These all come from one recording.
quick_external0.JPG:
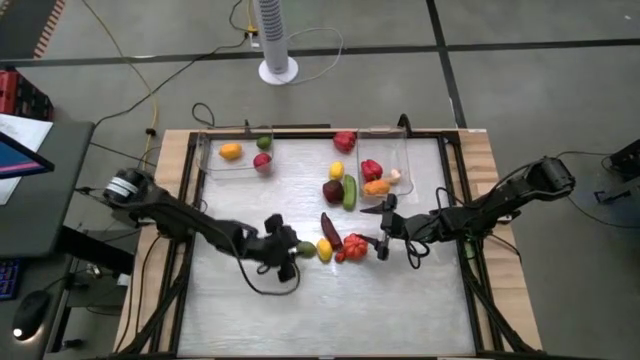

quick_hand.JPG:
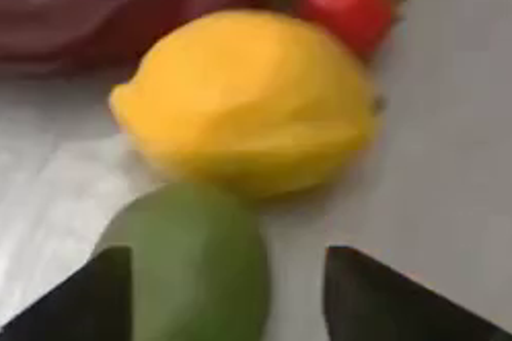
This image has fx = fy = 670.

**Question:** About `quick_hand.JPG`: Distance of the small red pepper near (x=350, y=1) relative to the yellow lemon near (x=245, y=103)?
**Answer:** 0.055 m

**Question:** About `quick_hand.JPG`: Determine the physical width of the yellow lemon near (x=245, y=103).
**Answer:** 0.057 m

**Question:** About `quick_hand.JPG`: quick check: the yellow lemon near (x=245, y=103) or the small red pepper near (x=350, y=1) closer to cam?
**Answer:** The yellow lemon

